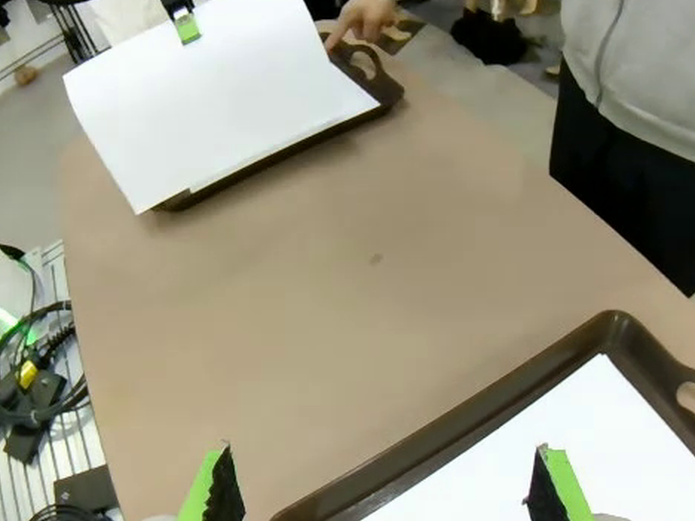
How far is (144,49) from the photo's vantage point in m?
0.57

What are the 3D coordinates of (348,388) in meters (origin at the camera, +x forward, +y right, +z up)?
(0.494, 0.000, -0.120)

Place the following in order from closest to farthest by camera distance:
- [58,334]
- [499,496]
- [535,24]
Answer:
[499,496] → [58,334] → [535,24]

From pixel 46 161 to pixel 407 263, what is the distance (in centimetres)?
274.3

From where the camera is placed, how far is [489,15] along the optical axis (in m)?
2.35

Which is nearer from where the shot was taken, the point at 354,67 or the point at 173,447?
the point at 173,447

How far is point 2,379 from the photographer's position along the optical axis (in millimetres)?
733

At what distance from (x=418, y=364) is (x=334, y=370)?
80 mm

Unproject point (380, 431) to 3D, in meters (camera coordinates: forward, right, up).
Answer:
(0.461, 0.029, -0.152)

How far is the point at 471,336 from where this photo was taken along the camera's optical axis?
503 millimetres

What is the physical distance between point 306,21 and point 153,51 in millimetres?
184

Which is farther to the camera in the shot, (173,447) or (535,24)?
(535,24)

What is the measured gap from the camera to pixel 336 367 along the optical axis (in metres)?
0.51

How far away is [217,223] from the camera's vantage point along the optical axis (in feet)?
2.21

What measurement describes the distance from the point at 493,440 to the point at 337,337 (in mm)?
186

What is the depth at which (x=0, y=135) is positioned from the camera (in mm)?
3037

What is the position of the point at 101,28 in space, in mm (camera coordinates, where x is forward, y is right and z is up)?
(3209, -1707, 1619)

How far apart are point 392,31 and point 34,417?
8.302ft

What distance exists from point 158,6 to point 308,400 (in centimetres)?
367.6

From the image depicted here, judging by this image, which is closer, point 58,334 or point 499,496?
point 499,496

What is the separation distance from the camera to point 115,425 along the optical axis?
1.694 ft

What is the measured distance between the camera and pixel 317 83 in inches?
25.07

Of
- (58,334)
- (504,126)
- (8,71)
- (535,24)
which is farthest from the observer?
(8,71)
